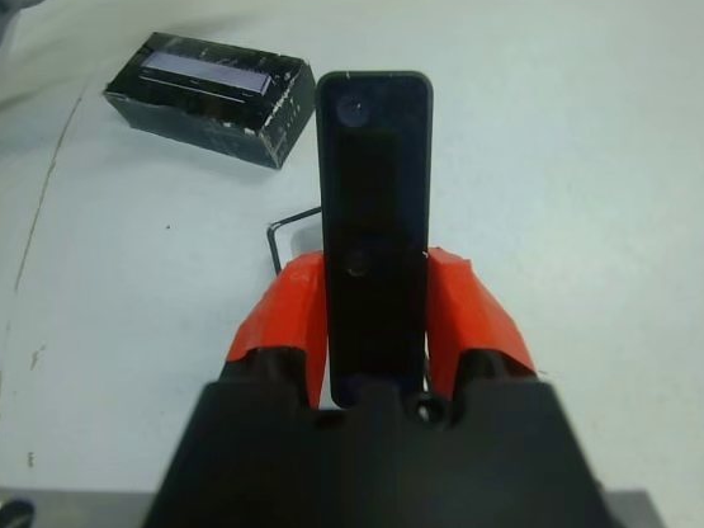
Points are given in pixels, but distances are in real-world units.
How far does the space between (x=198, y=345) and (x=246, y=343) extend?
0.11 m

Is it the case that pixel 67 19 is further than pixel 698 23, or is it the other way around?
pixel 67 19

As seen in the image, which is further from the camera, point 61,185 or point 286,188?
point 61,185

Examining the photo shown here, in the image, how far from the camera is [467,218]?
6.91 inches

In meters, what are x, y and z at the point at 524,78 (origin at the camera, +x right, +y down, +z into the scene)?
(0.092, -0.098, 0.204)

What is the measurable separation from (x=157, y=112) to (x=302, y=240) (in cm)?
11.9

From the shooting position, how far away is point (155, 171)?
22.5 cm

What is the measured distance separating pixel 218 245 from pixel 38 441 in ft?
0.39

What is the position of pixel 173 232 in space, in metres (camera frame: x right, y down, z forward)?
(-0.093, -0.016, 0.204)

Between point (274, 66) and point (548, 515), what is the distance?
0.22 m

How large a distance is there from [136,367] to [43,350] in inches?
2.14

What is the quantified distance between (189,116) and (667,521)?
265 millimetres

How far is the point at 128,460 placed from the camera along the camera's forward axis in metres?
0.16

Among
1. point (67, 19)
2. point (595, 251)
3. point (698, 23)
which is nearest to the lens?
point (595, 251)

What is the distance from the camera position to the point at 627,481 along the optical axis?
0.12 m

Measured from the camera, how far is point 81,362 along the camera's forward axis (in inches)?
7.21

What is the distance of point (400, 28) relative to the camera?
0.24 m

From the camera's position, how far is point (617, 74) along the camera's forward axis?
0.637ft

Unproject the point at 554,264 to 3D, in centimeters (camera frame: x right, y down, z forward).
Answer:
(8.7, 0.0, 15.9)

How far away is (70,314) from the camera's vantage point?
0.20 meters

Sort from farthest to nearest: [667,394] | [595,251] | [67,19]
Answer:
[67,19] → [595,251] → [667,394]

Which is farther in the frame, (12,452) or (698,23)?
(698,23)

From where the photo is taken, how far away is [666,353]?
0.14 m
